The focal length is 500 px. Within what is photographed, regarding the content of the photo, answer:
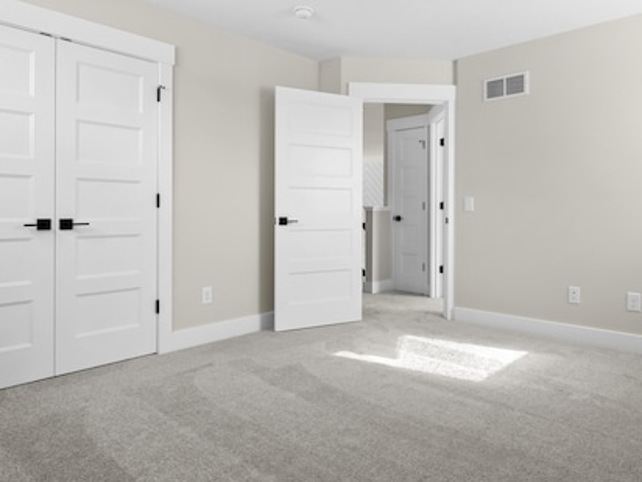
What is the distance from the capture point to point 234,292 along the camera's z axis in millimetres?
4145

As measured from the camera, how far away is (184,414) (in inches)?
101

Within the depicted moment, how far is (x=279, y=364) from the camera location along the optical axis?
3329mm

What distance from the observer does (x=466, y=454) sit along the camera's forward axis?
204cm

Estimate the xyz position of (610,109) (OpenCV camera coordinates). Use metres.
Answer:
(2.13, -0.96, 3.49)

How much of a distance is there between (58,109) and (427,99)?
2915 millimetres

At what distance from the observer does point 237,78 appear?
4.06m

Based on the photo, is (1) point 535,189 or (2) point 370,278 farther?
(2) point 370,278

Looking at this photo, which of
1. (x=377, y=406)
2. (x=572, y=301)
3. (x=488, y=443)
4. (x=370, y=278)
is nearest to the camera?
(x=488, y=443)

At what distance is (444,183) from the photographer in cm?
456

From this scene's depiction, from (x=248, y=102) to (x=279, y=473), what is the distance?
3.00 m

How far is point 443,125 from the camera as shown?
503 centimetres

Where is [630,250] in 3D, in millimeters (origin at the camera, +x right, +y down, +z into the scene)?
(2229, 67, 3446)

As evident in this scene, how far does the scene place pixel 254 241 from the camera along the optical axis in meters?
4.28

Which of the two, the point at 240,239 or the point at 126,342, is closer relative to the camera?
the point at 126,342

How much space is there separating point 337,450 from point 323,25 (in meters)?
2.98

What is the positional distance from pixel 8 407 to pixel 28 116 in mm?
1566

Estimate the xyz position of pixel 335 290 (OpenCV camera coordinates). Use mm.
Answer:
(143, 433, 4473)

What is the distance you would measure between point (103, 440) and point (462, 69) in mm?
3874

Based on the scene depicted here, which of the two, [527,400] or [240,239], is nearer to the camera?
[527,400]

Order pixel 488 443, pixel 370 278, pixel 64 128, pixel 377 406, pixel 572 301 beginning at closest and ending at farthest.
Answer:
pixel 488 443 < pixel 377 406 < pixel 64 128 < pixel 572 301 < pixel 370 278

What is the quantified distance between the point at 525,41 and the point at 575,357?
251 centimetres

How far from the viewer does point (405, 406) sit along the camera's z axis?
256 centimetres
